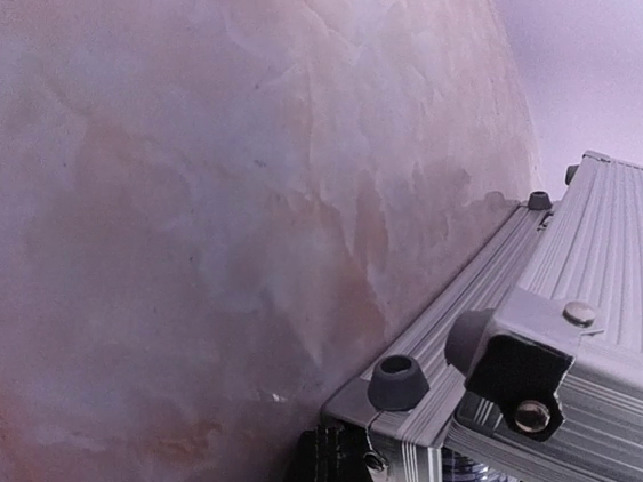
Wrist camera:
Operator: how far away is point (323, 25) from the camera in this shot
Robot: 9.3 cm
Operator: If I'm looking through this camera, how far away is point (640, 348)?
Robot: 5.4 cm
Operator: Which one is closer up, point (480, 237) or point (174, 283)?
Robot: point (174, 283)
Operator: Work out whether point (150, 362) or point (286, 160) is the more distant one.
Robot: point (286, 160)
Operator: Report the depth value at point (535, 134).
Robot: 27.5 cm
